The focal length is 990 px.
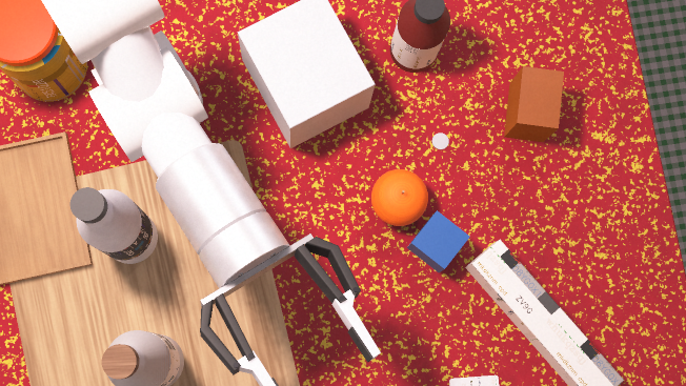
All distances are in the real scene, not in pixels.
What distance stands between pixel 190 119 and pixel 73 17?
0.476 ft

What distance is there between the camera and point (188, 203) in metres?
0.86

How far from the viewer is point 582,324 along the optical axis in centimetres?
109.9

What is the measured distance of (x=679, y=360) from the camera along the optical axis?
1.10 m

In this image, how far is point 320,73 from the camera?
40.67 inches

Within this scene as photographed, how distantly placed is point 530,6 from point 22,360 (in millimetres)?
701

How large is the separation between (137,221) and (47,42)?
202 mm

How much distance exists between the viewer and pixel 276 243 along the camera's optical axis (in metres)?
0.86

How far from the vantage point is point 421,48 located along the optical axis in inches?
41.53

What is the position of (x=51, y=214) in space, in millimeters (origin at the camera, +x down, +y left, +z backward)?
(23, 325, -1089)

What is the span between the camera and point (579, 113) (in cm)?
114.1

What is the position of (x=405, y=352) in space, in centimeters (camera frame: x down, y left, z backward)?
(17.6, -6.9, -108.5)

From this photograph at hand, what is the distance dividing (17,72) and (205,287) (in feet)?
0.99

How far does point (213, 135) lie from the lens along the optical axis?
1116 millimetres

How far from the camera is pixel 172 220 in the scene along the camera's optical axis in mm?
1097

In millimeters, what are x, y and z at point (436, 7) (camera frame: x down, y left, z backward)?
(-187, -94, -1004)
